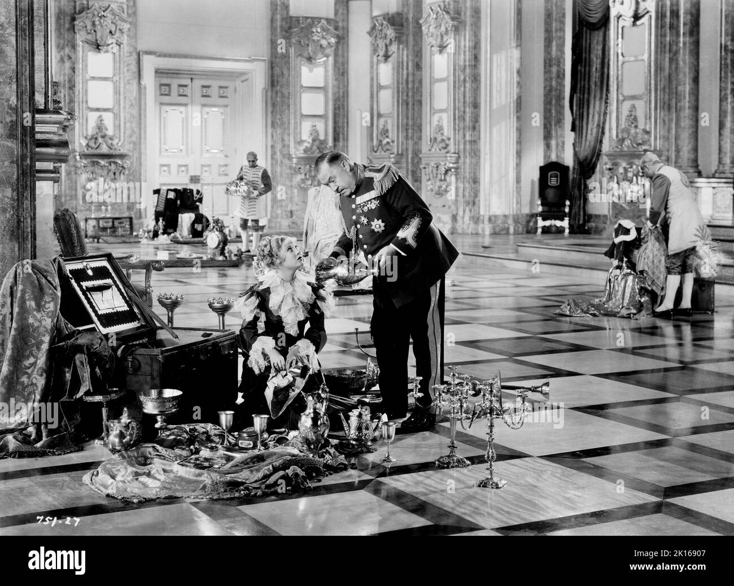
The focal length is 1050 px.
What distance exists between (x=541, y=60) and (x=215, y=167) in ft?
21.1

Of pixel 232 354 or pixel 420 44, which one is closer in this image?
pixel 232 354

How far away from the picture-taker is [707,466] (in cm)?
436

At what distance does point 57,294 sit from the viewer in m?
4.84

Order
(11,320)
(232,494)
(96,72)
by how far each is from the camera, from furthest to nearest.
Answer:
(96,72)
(11,320)
(232,494)

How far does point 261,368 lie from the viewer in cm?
483

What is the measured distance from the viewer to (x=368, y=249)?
5066 mm

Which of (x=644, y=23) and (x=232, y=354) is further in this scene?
(x=644, y=23)

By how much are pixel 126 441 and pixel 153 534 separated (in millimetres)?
869

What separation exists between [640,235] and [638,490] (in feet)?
19.4

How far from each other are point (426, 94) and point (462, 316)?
454 inches

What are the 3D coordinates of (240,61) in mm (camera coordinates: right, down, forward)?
(-2390, -4371, 19734)

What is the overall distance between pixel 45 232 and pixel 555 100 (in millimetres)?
14268

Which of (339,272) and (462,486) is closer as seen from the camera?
(462,486)

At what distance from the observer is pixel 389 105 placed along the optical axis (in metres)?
20.5

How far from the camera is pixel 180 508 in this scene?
12.3 feet

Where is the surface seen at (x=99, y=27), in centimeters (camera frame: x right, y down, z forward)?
(-463, -460, 1814)

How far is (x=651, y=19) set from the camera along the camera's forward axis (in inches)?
607

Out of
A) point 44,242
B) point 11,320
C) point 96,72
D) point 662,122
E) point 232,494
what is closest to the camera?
point 232,494

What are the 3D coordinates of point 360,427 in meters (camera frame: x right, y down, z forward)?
(-0.03, 0.59, 4.62)

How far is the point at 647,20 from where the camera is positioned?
15438 millimetres

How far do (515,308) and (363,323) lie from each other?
6.24 ft

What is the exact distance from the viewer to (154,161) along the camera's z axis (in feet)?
63.5
